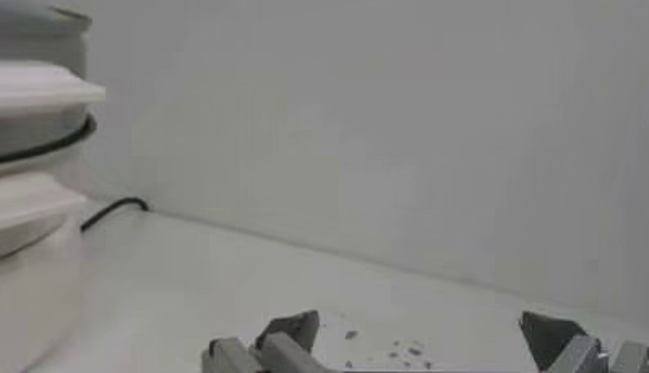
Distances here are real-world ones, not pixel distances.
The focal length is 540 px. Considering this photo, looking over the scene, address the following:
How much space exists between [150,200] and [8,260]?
0.329m

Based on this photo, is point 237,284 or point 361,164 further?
point 361,164

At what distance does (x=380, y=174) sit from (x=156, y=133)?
0.843 feet

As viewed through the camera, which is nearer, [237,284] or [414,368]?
[414,368]

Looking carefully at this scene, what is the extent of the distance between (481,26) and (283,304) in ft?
1.001

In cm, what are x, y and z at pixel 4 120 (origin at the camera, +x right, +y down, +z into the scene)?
(-15.8, -3.2, 29.2)

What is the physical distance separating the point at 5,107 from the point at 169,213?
39.2 centimetres

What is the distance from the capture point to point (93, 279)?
48.3cm

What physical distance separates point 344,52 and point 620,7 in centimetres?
25.3

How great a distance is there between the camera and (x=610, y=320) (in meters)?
0.497

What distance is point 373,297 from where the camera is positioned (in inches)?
19.55

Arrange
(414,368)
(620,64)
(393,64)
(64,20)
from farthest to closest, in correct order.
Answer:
(393,64) > (620,64) > (414,368) > (64,20)

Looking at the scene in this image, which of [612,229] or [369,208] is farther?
[369,208]

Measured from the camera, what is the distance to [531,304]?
515mm

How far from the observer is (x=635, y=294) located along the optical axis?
0.489 metres

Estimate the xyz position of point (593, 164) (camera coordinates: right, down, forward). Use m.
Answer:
(0.251, -0.021, 0.474)

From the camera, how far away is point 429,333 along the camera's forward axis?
446mm

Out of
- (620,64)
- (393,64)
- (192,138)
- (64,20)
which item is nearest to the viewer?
(64,20)

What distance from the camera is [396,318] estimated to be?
465 mm

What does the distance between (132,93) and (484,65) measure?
38.1 cm

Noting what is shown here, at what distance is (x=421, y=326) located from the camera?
45.6 cm

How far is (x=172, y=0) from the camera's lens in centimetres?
58.6

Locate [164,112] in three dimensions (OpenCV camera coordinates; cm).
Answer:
(-17.0, -8.0, 61.5)
